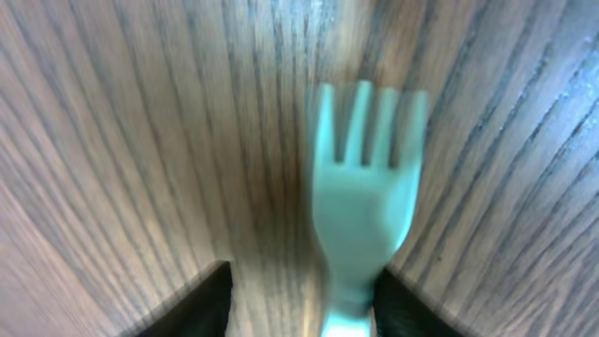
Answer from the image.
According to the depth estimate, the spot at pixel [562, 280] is 8.3 centimetres from the camera.
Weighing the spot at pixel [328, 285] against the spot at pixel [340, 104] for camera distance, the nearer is the spot at pixel [340, 104].
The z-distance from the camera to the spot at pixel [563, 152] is 6.5 centimetres.
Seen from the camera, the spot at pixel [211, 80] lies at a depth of 7.5 centimetres.
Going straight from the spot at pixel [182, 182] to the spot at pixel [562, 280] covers 11.3 centimetres.
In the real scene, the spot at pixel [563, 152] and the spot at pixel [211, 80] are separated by 8.1 centimetres, point to point.
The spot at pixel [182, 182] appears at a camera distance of 9.5 centimetres.
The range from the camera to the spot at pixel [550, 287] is 8.5 centimetres.
